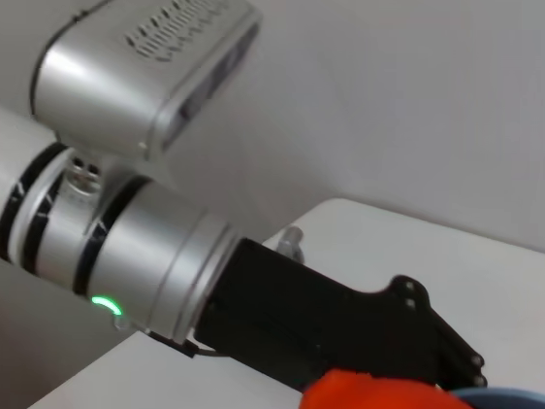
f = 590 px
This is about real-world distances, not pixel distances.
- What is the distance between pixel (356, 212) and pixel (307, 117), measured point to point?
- 13.5 centimeters
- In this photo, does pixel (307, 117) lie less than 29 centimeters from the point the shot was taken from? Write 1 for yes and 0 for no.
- 0
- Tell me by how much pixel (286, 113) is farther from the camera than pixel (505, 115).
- 27.4 centimeters
